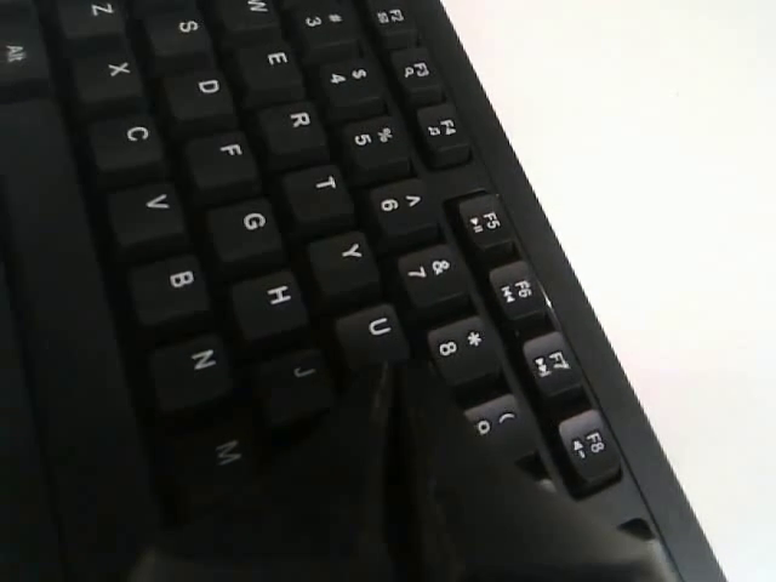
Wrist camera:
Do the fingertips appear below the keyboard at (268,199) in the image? yes
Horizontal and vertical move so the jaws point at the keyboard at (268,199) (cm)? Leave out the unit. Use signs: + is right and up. [-3, +4]
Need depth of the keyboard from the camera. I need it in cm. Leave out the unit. 14
